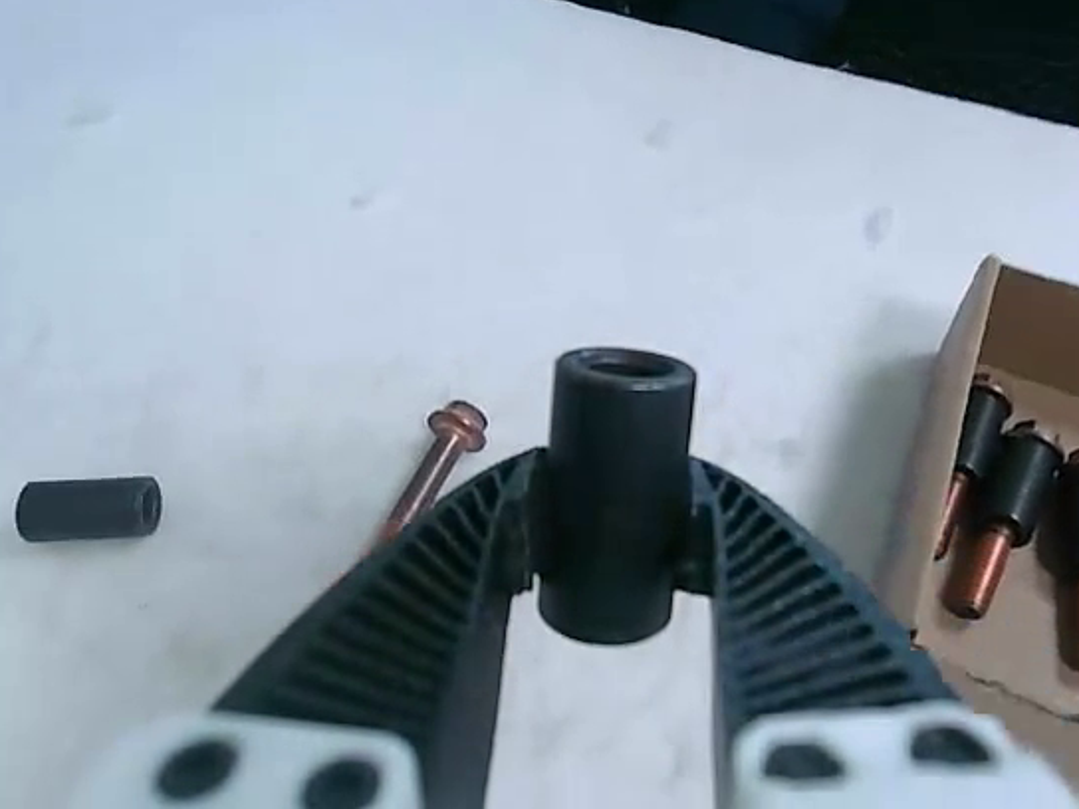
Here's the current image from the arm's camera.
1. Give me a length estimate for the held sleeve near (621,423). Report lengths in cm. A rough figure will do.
4
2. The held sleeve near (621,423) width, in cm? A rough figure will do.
2
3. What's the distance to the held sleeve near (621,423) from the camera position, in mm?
119
